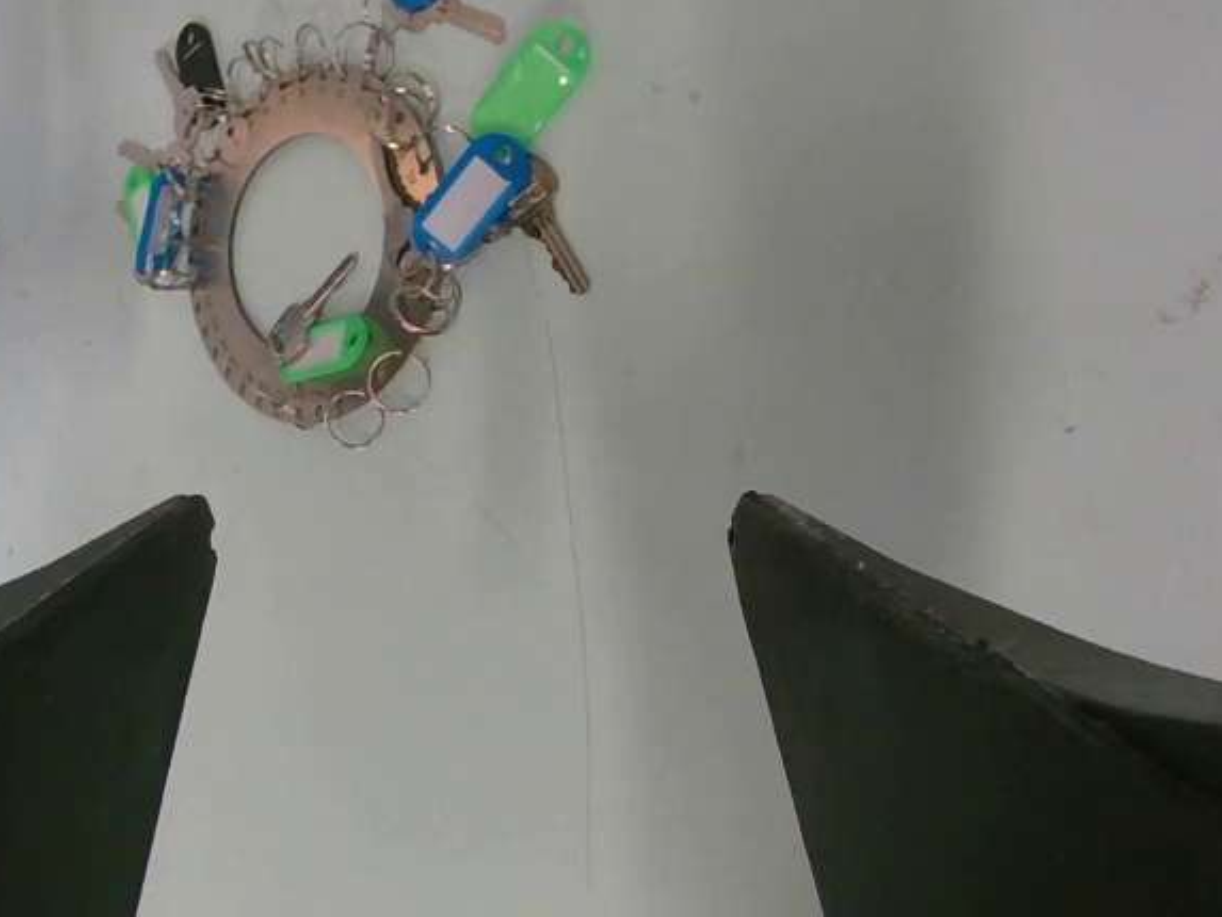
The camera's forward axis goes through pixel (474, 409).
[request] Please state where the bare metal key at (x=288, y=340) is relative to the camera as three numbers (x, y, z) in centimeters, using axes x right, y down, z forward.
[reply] (-7.5, -2.8, 36.9)
